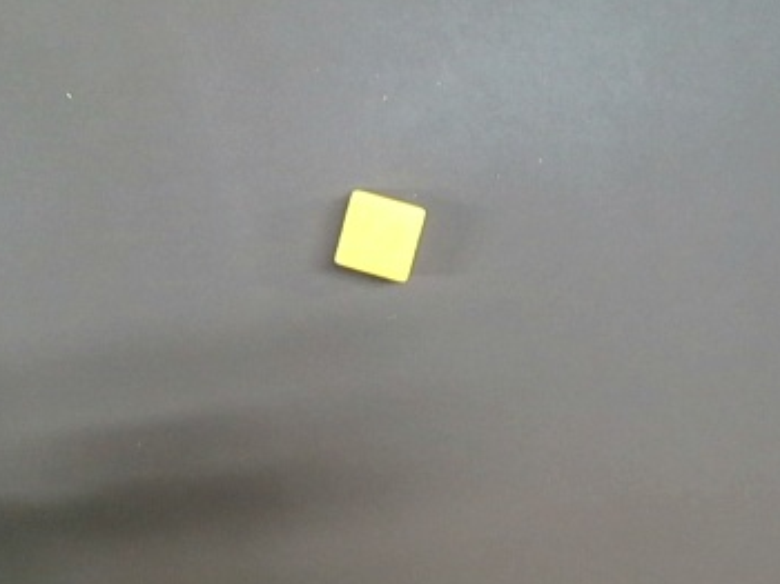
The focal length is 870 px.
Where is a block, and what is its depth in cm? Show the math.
Position in the image: (382, 226)
Endpoints: (344, 226), (417, 246)
Apparent size = √((417 − 344)² + (246 − 226)²) = 76 px
Real size ≈ 5.1 cm
Distance = focal length × real size / apparent size = 870 × 5.1 / 76 = 58.4 cm
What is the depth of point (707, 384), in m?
0.647
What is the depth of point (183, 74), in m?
0.587
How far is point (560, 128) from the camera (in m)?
0.601
